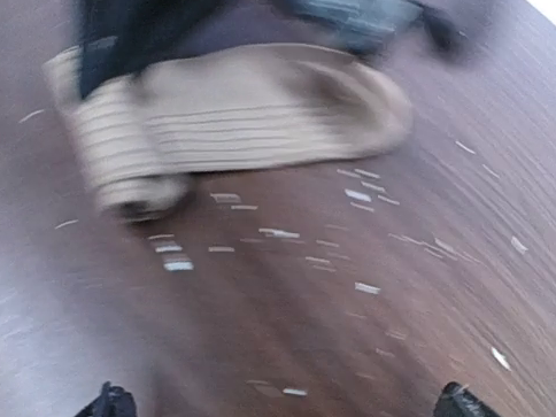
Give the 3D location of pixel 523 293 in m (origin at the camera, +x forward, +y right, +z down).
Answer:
(0.173, 0.128, 0.045)

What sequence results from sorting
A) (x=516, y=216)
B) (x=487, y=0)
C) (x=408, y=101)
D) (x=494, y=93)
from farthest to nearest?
1. (x=487, y=0)
2. (x=494, y=93)
3. (x=408, y=101)
4. (x=516, y=216)

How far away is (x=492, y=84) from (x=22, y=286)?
0.326m

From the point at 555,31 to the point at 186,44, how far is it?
0.498m

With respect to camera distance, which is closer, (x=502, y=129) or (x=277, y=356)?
(x=277, y=356)

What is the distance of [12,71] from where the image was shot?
0.171 meters

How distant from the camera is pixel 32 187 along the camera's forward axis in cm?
14.4

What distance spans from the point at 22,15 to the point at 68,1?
0.107 feet

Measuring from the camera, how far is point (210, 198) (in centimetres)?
16.1

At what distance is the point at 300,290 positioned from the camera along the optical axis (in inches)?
5.89

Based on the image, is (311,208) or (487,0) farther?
(487,0)

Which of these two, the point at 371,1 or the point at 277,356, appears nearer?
the point at 371,1

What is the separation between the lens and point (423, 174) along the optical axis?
19.5cm

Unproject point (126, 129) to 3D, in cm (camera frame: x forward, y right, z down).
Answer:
(14.1, -5.9, -3.1)

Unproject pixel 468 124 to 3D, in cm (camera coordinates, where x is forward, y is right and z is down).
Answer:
(22.8, 12.3, -5.4)

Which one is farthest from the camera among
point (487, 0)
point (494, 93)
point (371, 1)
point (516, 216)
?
point (487, 0)

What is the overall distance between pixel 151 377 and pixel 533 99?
0.339 metres

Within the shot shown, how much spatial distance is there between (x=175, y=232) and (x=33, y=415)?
0.292 ft

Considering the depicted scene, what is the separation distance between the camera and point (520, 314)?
167 millimetres

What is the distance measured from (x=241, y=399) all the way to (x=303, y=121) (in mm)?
132

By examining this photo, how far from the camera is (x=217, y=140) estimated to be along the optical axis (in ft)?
0.570

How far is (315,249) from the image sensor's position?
6.28 inches

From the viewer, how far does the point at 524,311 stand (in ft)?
0.550
